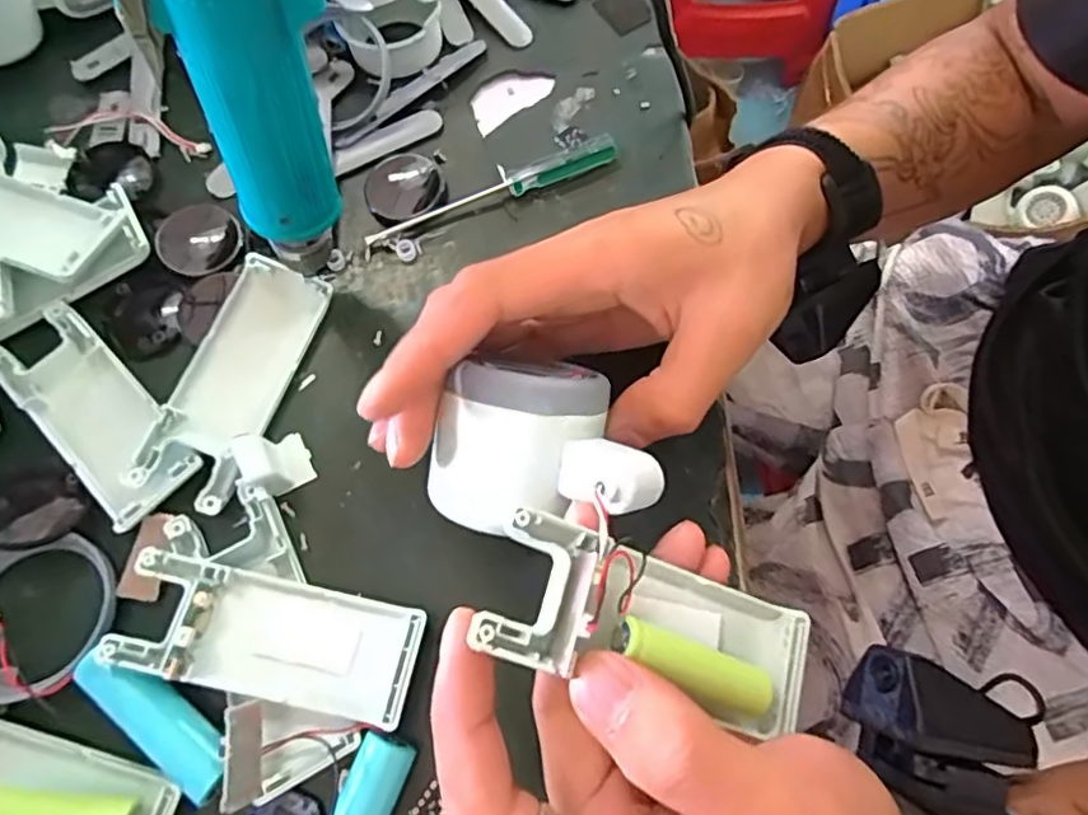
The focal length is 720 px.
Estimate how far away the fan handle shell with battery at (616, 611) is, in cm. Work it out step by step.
Edge pixels: (473, 615), (797, 715)
Real span ≈ 9.8 cm
Apparent span = √((797 - 473)² + (715 - 615)²) = 339 px
Distance from the camera = focal length × real span / apparent span = 720 × 9.8 / 339 = 20.8 cm
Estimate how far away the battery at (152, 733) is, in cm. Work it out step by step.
Edge pixels: (89, 652), (219, 784)
Real span ≈ 6.4 cm
Apparent span = √((219 - 89)² + (784 - 652)²) = 185 px
Distance from the camera = focal length × real span / apparent span = 720 × 6.4 / 185 = 24.9 cm
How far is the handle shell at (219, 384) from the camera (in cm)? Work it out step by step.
Edge pixels: (321, 278), (196, 507)
Real span ≈ 10.9 cm
Apparent span = √((321 - 196)² + (507 - 278)²) = 261 px
Distance from the camera = focal length × real span / apparent span = 720 × 10.9 / 261 = 30.1 cm
